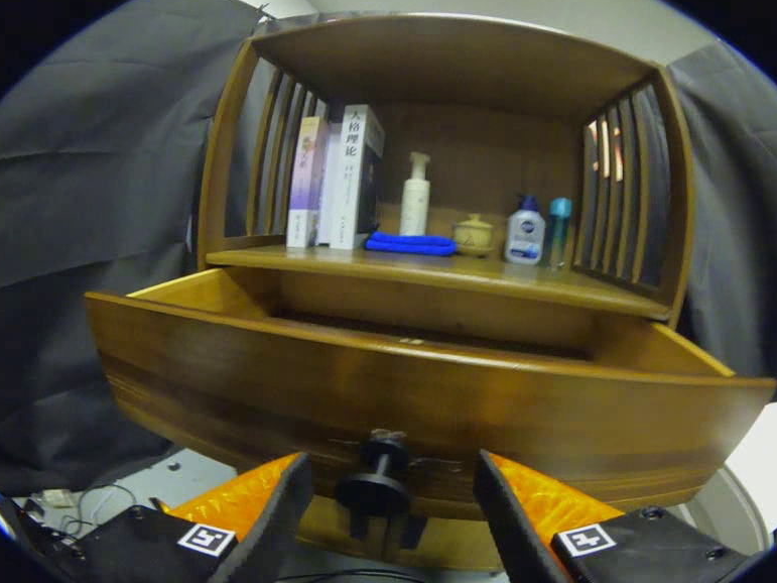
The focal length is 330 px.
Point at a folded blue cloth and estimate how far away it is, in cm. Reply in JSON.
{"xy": [409, 244], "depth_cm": 47.8}
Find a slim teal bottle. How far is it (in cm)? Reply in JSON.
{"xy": [560, 230], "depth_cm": 49.6}
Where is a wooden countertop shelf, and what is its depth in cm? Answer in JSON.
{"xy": [442, 270], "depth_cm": 32.7}
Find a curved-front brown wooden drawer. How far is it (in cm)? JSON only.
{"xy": [432, 397], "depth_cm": 13.9}
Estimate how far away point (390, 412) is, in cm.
14.5
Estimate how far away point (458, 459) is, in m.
0.148
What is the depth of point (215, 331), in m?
0.150
